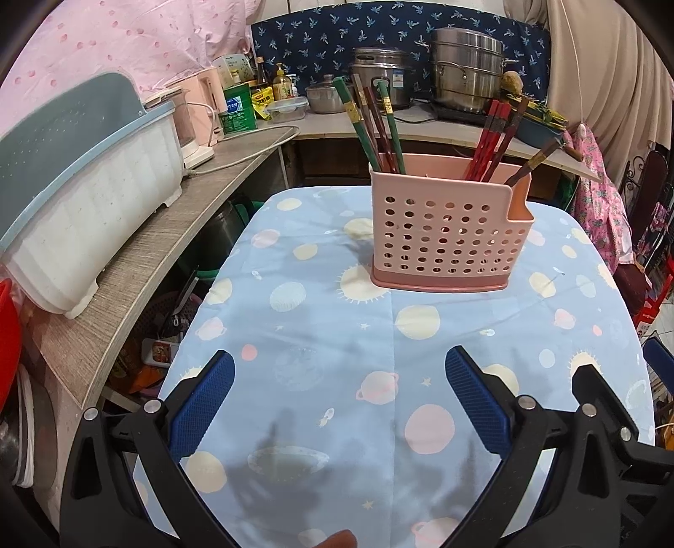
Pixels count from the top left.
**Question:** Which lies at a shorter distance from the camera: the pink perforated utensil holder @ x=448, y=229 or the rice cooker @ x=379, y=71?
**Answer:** the pink perforated utensil holder

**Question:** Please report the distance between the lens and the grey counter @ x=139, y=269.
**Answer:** about 28.5 centimetres

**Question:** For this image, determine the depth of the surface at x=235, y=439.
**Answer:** about 19.9 centimetres

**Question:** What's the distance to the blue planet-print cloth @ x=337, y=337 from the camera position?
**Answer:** about 27.1 centimetres

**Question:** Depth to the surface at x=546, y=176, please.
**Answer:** about 66.2 centimetres

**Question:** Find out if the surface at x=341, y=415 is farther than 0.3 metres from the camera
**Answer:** no

